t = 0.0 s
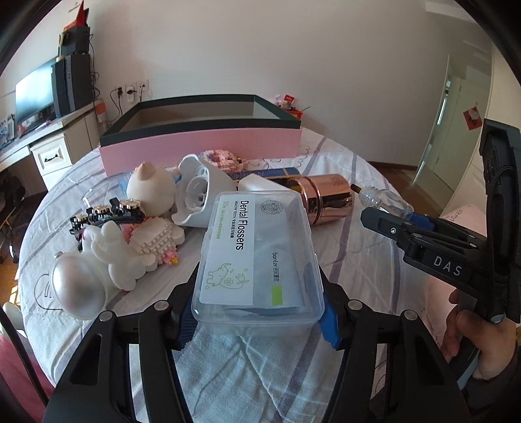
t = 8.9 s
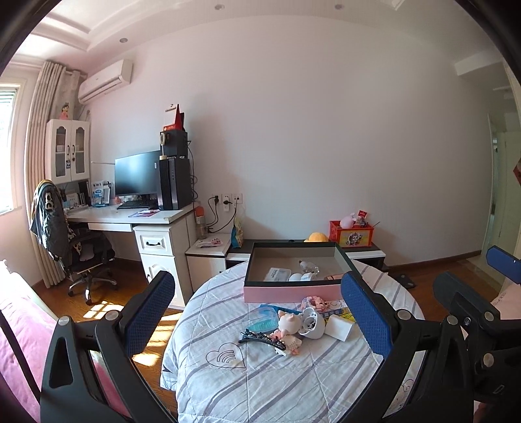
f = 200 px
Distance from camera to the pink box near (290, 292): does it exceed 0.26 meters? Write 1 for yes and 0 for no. 1
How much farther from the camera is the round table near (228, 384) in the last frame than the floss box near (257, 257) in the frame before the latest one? 0.124 meters.
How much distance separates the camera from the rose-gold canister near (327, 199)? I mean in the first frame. 0.163 meters.
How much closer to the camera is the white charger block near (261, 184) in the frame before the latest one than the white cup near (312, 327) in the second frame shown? 0.145 meters.
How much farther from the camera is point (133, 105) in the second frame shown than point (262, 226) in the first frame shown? 1.419 meters.
